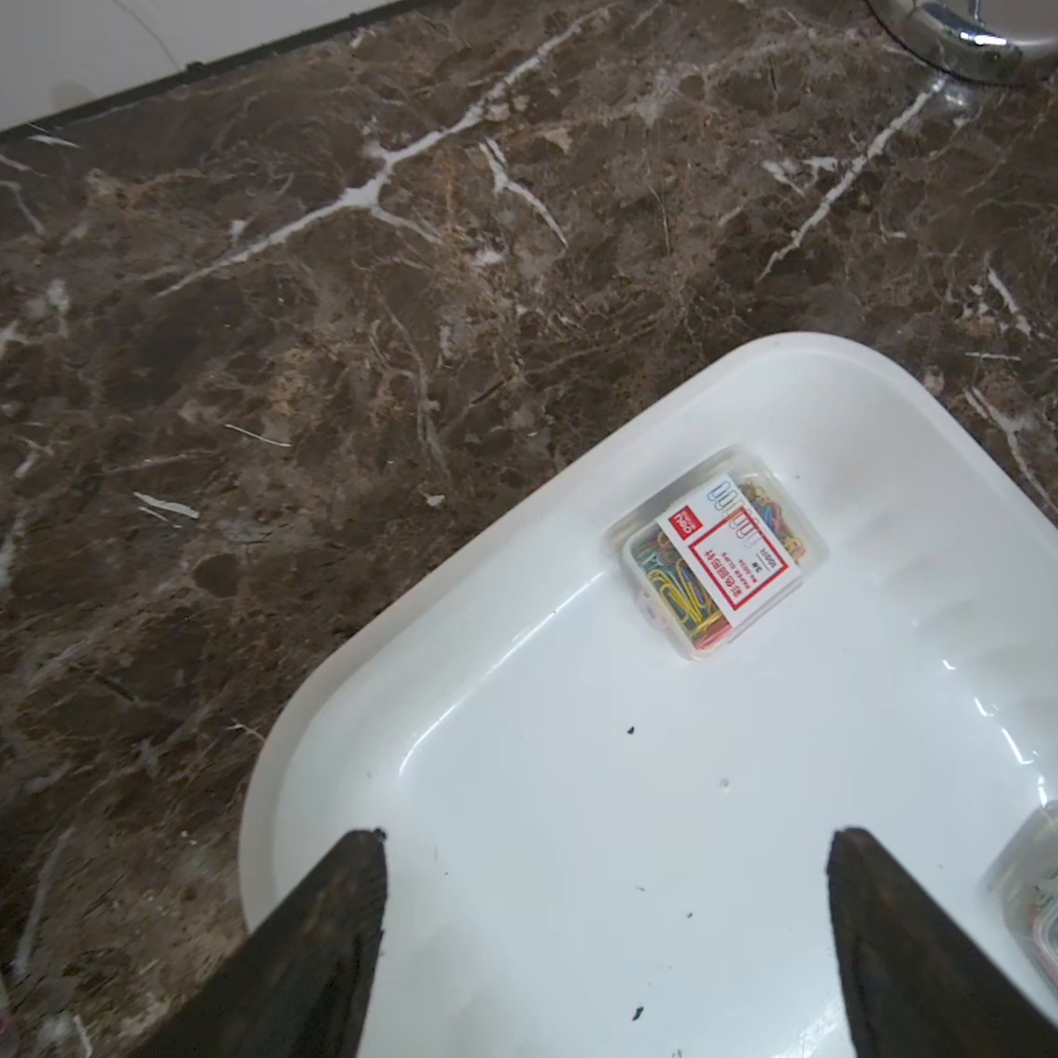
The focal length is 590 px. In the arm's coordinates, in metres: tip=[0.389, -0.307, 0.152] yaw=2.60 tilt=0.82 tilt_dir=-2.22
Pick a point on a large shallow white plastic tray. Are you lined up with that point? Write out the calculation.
Large shallow white plastic tray: at (607, 865)
Going straight down, the gripper lands at: (563, 801)
Gap right in the picture ~ 0.016 m
Gap up in the picture ~ -0.019 m
Picture right, in the arm's axes = (cos(yaw), sin(yaw)) = (cos(2.60), sin(2.60)) = (-0.857, 0.516)
Picture up, in the arm's axes = (-sin(yaw), cos(yaw)) = (-0.516, -0.857)
Move = gap right * picture right + gap up * picture up = 0.016 * (-0.857, 0.516) + (-0.019) * (-0.516, -0.857) = (-0.004, 0.025) m
Goal = tip + move = (0.389, -0.307) + (-0.004, 0.025) = (0.385, -0.282) m
Length of the move = sqrt((-0.004)**2 + 0.025**2) = 0.025 m
Lined up (within 0.02 m)? 0.025 >= 0.02, so no
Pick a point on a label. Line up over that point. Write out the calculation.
Label: at (713, 526)
Going straight down, the gripper lands at: (563, 801)
Gap right in the picture ~ 0.054 m
Gap up in the picture ~ 0.092 m
Picture right, in the arm's axes = (cos(yaw), sin(yaw)) = (cos(2.60), sin(2.60)) = (-0.857, 0.516)
Picture up, in the arm's axes = (-sin(yaw), cos(yaw)) = (-0.516, -0.857)
Move = gap right * picture right + gap up * picture up = 0.054 * (-0.857, 0.516) + 0.092 * (-0.516, -0.857) = (-0.094, -0.051) m
Goal = tip + move = (0.389, -0.307) + (-0.094, -0.051) = (0.295, -0.358) m
Length of the move = sqrt((-0.094)**2 + (-0.051)**2) = 0.107 m
Lined up to begin with (within 0.02 m)? 0.107 >= 0.02, so no
